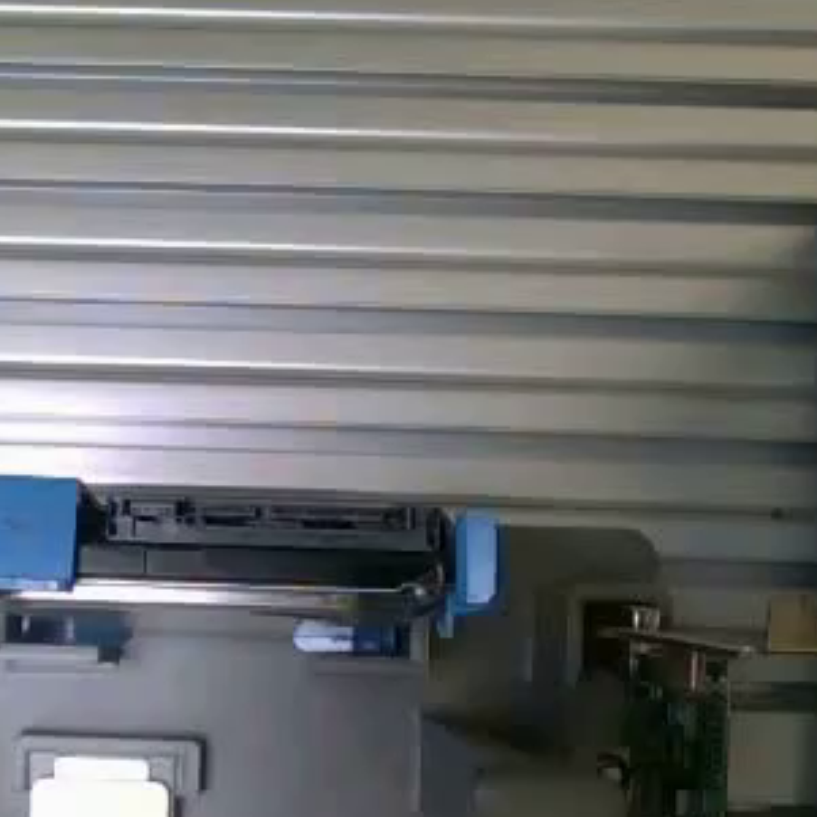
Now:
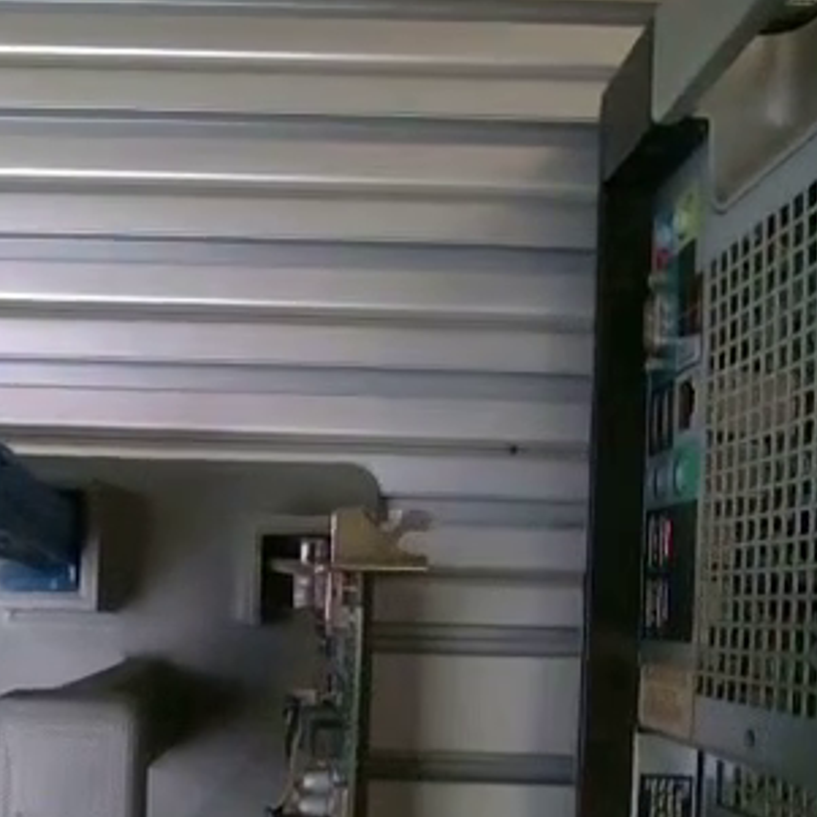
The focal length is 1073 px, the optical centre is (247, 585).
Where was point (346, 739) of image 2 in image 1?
[706, 801]
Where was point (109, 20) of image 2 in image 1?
[389, 105]
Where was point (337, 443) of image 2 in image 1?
[605, 508]
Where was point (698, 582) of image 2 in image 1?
out of view
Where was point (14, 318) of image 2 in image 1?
[302, 388]
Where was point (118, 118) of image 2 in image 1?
[398, 197]
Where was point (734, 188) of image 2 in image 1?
out of view
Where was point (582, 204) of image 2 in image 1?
out of view
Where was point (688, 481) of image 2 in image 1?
out of view
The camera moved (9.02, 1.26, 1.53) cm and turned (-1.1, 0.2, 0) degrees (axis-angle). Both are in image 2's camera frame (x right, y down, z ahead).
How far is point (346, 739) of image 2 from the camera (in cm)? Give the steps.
Same point in image 1: (706, 801)
Lens distortion: small
With the camera's turn undone = (706, 801) rotated by (1.1, -0.2, 0) degrees = (700, 779)
Shift in x = 700 - 346 = 354 px
Pixels from centre = 700 - 247 = 453 px
Depth = (focal length × move right - pixels from centre × move ahead) / shift = (1073 × 9.02 - 453 × 1.53) / 354 = (9678.46 - 693.09) / 354 = 8985.37 / 354 = 25.4 cm
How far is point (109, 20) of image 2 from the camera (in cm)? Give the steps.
Same point in image 1: (389, 105)
Lens distortion: small
With the camera's turn undone = (389, 105) rotated by (1.1, -0.2, 0) degrees = (386, 80)
Shift in x = 386 - 109 = 277 px
Pixels from centre = 386 - 247 = 139 px
Depth = (focal length × move right - pixels from centre × move ahead) / shift = (1073 × 9.02 - 139 × 1.53) / 277 = (9678.46 - 212.67) / 277 = 9465.79 / 277 = 34.2 cm
